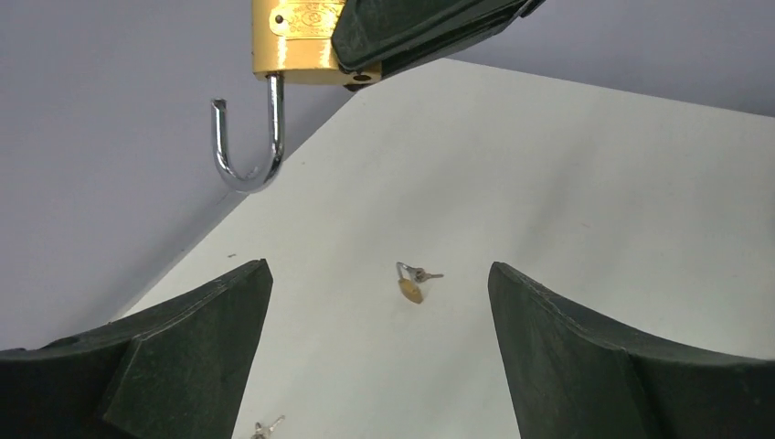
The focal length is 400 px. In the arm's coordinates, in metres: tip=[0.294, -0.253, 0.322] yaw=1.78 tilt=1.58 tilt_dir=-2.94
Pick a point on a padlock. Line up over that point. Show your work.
Padlock: pixel (296, 41)
Where the gripper would land: below the image
Error right in the image ≈ -0.021 m
Error up in the image ≈ 0.060 m
Image right, in the arm's axes = (cos(yaw), sin(yaw)) = (cos(1.78), sin(1.78)) = (-0.208, 0.978)
Image up, in the arm's axes = (-sin(yaw), cos(yaw)) = (-0.978, -0.208)
Move = error right · image right + error up · image up = -0.021 · (-0.208, 0.978) + 0.060 · (-0.978, -0.208) = (-0.054, -0.033) m
Target = tip + move = (0.294, -0.253) + (-0.054, -0.033) = (0.240, -0.286) m
Length of the move = √((-0.054)² + (-0.033)²) = 0.063 m
Lined up before the move (within 0.02 m)? 0.063 ≥ 0.02, so no
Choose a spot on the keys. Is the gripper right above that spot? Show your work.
Keys: pixel (419, 273)
Where the gripper would land: below the image
Error right in the image ≈ -0.015 m
Error up in the image ≈ 0.195 m
Image right, in the arm's axes = (cos(yaw), sin(yaw)) = (cos(1.78), sin(1.78)) = (-0.208, 0.978)
Image up, in the arm's axes = (-sin(yaw), cos(yaw)) = (-0.978, -0.208)
Move = error right · image right + error up · image up = -0.015 · (-0.208, 0.978) + 0.195 · (-0.978, -0.208) = (-0.188, -0.055) m
Target = tip + move = (0.294, -0.253) + (-0.188, -0.055) = (0.106, -0.308) m
Length of the move = √((-0.188)² + (-0.055)²) = 0.196 m
Lined up (within 0.02 m)? 0.196 ≥ 0.02, so no
